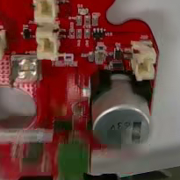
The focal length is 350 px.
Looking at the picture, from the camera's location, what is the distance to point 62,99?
0.367ft

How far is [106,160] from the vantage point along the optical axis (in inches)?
5.43

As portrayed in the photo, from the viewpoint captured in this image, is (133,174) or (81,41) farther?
(133,174)

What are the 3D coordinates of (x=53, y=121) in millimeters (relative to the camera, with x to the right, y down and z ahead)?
(-12, 10, 117)

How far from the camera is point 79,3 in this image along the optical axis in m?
0.091

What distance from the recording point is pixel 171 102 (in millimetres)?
125

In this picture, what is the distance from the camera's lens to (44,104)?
0.371 ft

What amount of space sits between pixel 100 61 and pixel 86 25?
0.042 feet

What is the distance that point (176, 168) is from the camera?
0.141 m

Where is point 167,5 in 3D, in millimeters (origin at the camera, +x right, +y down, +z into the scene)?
(24, -26, 105)

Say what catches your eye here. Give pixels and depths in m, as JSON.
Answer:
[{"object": "round red circuit board", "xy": [10, 39], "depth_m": 0.097}]

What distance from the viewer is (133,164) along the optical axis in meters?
0.139

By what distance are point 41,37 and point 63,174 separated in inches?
1.97

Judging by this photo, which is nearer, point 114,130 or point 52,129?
point 114,130

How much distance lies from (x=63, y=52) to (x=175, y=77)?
1.63 inches

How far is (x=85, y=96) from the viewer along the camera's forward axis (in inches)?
4.36

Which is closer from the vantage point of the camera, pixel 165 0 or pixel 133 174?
pixel 165 0
